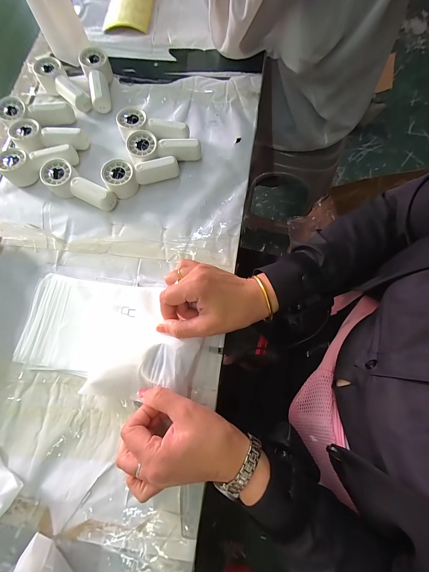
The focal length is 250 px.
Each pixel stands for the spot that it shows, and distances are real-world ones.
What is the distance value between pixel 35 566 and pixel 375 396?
0.361 meters

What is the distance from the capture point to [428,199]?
0.265 meters

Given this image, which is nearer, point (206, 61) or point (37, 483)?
point (37, 483)

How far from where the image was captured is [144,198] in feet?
1.276

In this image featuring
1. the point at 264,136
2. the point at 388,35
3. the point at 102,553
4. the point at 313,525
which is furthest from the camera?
the point at 264,136

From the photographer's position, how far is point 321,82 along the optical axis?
1.643ft

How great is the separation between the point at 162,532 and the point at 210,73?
2.228ft

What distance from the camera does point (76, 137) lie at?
396 millimetres

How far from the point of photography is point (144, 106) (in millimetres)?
446

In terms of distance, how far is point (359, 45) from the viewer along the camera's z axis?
439mm

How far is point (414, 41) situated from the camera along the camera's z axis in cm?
136.3

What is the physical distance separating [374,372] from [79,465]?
0.335m

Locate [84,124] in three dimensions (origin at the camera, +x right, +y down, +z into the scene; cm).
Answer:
(-22.1, -27.5, 43.2)

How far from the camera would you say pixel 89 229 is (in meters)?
0.379

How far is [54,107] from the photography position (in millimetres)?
408

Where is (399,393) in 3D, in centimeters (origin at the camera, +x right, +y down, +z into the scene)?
(14.4, 8.4, 19.7)

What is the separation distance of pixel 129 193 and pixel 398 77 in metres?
1.690

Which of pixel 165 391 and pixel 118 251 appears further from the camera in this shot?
pixel 118 251

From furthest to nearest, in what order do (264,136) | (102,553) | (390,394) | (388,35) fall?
1. (264,136)
2. (388,35)
3. (102,553)
4. (390,394)

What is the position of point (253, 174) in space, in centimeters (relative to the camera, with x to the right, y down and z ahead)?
(12.7, -36.4, 82.1)

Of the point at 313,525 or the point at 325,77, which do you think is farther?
the point at 325,77

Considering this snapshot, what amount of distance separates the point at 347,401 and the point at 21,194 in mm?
543

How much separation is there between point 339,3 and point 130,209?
1.557 ft
